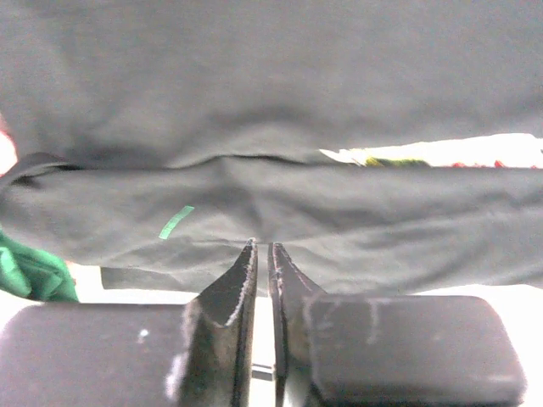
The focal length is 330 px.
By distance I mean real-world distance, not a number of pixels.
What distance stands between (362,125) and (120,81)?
0.149 metres

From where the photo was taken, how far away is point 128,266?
0.887ft

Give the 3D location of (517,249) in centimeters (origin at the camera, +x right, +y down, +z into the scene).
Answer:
(19.6, 3.5, 26.2)

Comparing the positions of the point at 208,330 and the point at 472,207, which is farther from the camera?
the point at 472,207

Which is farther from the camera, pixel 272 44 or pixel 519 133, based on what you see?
pixel 519 133

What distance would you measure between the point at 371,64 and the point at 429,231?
0.446 feet

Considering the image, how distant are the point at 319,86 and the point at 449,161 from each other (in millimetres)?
103

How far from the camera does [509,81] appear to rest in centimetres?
19.1

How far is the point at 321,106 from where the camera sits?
7.98 inches

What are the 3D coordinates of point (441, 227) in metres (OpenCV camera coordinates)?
(0.129, 0.017, 0.252)

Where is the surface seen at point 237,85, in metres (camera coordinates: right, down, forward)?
(-0.021, -0.071, 0.195)

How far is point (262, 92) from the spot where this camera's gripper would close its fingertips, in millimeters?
98

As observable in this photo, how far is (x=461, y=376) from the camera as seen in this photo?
0.030 meters

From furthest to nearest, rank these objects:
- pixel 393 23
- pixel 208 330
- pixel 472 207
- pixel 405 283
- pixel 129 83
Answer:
pixel 405 283, pixel 472 207, pixel 129 83, pixel 393 23, pixel 208 330

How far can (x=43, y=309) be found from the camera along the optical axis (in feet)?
0.111

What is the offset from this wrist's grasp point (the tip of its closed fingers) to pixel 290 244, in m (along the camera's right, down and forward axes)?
(0.018, 0.013, 0.112)

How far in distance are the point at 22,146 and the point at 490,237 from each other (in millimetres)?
348

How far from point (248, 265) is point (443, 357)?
0.278 ft

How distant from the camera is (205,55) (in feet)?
0.609

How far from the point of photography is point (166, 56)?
186 mm

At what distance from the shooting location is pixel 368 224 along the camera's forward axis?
24.9 centimetres

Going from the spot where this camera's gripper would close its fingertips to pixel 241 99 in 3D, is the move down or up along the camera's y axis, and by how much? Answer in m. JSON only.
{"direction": "up", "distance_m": 0.082}

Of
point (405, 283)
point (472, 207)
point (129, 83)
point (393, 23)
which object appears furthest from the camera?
point (405, 283)

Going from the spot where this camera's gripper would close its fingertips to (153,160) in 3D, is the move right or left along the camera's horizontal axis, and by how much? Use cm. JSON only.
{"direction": "left", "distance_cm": 7.5}

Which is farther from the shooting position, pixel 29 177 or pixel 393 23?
pixel 29 177

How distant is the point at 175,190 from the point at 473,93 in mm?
200

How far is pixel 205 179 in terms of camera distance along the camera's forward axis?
231mm
